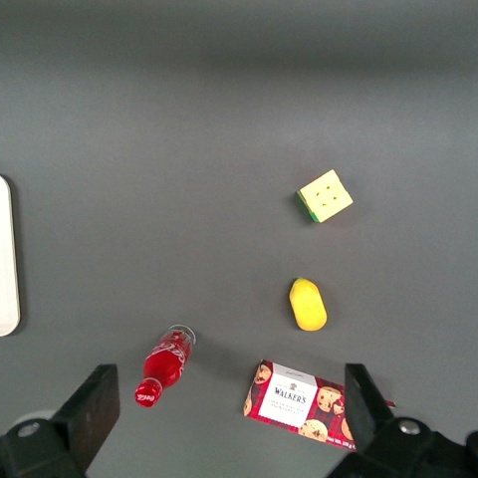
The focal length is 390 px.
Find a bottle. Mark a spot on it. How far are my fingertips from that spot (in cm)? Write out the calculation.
Where the fingertips would meet: pixel (227, 371), depth ≈ 15.5 cm
Bottle: pixel (165, 360), depth ≈ 51.6 cm
Ahead = object depth − fingertip depth = 51.6 − 15.5 = 36.1 cm
Right of the fingertips ≈ -10.6 cm
Down from the fingertips ≈ 11.1 cm
Total distance = √(ahead² + right² + down²) = √(36.1² + (-10.6)² + 11.1²) = 39.2 cm
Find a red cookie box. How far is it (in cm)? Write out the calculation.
Position in the image: (294, 400)
Edge pixels: (297, 433), (316, 376)
Apparent span = √((316 − 297)² + (433 − 376)²) = 60 px
True span ≈ 9.5 cm
Distance = focal length × true span / apparent span = 390 × 9.5 / 60 = 61.8 cm
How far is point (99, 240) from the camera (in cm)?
61.8
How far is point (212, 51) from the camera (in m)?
0.591
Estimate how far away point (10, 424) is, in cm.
64.9
